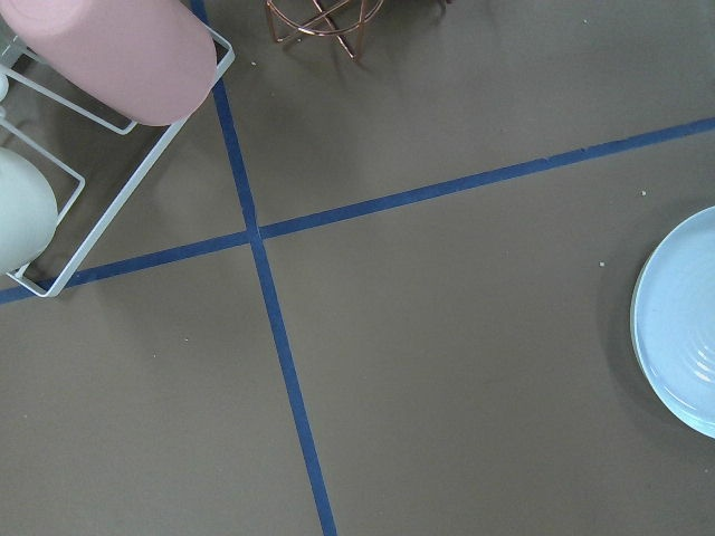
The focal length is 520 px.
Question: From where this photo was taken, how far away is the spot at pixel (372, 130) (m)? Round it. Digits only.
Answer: 0.40

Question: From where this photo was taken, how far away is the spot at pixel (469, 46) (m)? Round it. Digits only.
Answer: 0.41

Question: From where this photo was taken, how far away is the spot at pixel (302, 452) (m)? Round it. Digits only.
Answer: 0.39

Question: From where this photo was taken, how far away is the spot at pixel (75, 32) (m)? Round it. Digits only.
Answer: 0.24

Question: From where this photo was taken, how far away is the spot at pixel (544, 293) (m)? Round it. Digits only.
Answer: 0.40

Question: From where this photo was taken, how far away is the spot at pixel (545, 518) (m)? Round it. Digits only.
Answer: 0.40

